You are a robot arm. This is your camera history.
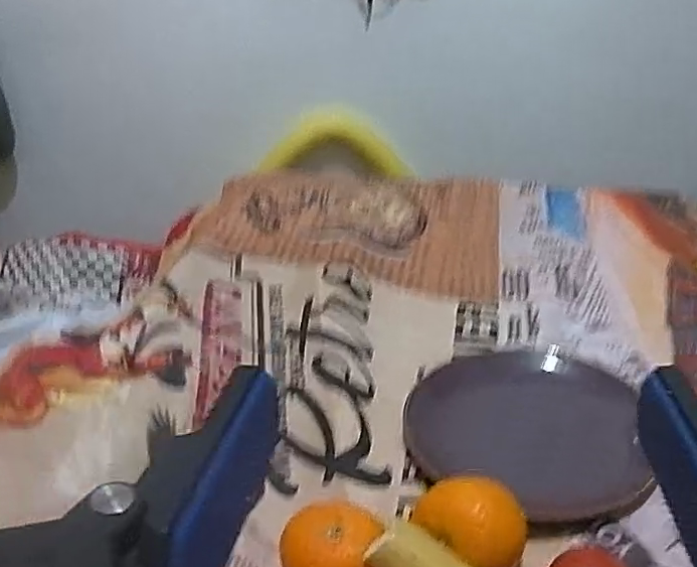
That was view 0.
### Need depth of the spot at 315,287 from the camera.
Maybe 60.9 centimeters.

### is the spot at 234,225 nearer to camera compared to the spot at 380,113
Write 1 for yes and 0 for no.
1

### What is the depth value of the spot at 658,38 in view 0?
136.8 centimeters from the camera.

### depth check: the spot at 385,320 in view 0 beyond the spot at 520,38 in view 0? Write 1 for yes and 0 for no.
0

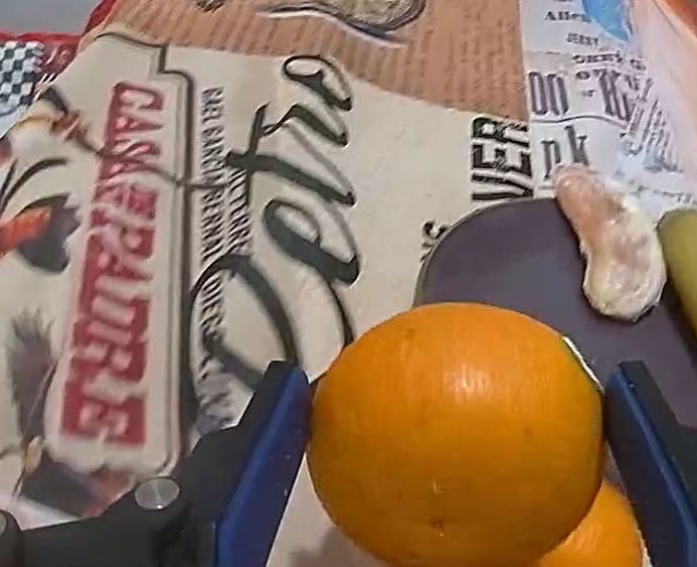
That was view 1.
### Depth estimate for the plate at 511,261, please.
The plate at 511,261 sits about 31.7 centimeters away.

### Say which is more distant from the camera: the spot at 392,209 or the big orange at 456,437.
the spot at 392,209

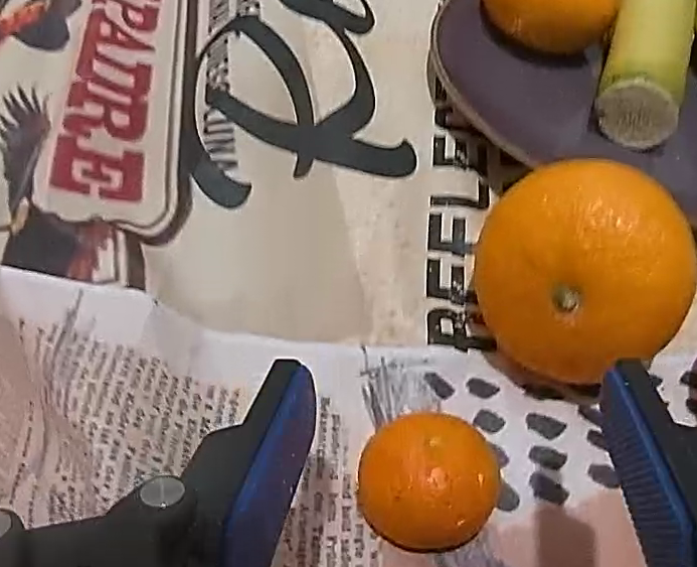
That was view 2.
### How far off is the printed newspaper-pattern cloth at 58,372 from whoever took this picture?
Estimated at 17.3 centimeters.

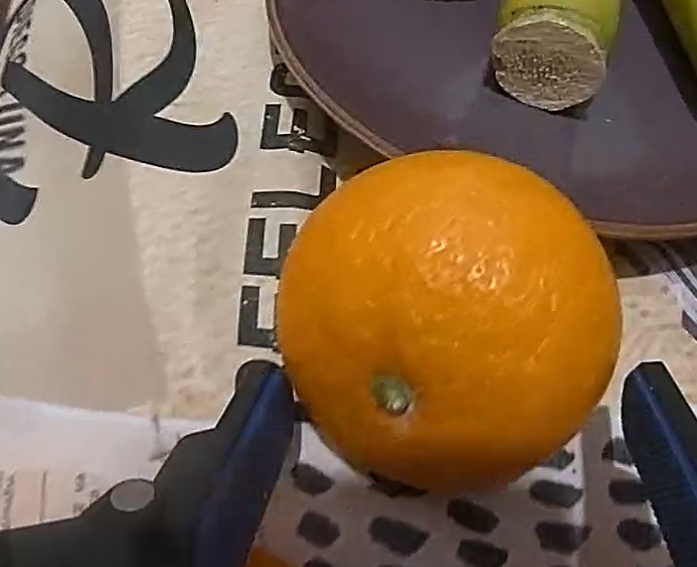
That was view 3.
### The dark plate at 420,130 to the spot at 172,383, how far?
Estimated: 9.2 centimeters.

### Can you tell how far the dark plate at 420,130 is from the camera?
Roughly 16.2 centimeters from the viewpoint.

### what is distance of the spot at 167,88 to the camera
It's roughly 17.6 centimeters from the lens.

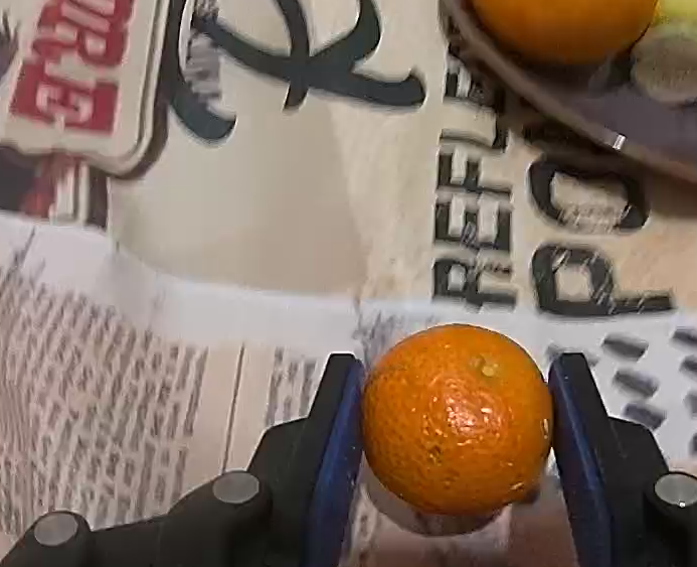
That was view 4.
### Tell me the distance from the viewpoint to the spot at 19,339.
Its depth is about 13.8 centimeters.

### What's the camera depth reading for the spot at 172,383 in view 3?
I'd say 14.3 centimeters.

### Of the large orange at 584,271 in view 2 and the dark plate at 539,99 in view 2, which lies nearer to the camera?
The large orange is nearer the lens.

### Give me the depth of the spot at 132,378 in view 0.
The depth is 45.5 centimeters.

